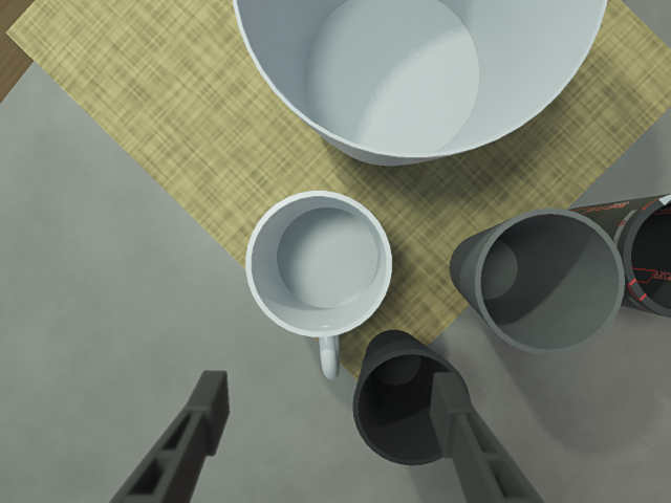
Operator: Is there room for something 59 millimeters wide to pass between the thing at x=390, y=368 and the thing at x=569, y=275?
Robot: no
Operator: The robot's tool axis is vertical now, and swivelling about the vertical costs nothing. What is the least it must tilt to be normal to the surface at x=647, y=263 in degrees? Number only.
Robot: 90
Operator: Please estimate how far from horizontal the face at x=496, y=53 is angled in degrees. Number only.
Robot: 81
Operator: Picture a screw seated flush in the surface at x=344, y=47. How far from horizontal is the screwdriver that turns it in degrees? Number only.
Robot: 90
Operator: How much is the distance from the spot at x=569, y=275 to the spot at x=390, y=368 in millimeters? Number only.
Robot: 146
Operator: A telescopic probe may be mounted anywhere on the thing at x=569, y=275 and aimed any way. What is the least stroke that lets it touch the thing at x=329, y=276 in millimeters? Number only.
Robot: 44
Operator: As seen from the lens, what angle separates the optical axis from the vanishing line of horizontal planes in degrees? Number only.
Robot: 87
